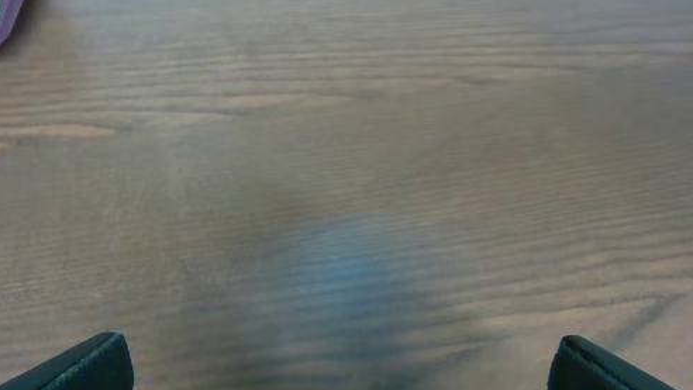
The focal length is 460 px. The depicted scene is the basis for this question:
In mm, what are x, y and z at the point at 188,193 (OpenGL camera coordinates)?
(-91, 1, -261)

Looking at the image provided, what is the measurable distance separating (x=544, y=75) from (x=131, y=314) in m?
0.326

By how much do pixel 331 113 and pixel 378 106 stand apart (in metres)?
0.034

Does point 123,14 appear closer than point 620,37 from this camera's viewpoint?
Yes

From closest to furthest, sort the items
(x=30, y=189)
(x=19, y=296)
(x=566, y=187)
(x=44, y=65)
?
(x=19, y=296) < (x=30, y=189) < (x=566, y=187) < (x=44, y=65)

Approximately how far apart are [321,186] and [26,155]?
18.1 cm

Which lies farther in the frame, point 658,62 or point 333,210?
point 658,62

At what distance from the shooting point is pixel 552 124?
1.046ft

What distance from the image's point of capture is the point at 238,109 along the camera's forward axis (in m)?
0.308

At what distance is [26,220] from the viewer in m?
0.243

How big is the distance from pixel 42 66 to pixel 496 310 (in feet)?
1.126

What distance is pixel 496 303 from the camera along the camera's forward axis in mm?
231

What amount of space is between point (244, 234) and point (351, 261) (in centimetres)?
6.0

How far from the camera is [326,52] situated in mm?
354

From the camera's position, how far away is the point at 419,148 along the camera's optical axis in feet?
0.971

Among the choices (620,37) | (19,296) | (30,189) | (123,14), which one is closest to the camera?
(19,296)

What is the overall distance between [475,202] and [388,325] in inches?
3.77

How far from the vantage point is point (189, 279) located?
22.8cm

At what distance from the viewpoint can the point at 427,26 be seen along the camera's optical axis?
0.386 metres

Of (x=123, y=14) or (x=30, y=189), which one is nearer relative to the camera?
(x=30, y=189)

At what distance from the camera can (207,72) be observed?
33.0cm

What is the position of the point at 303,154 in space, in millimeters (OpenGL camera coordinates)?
(-27, 25, -286)

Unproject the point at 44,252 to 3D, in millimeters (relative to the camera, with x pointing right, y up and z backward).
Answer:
(-157, -30, -232)
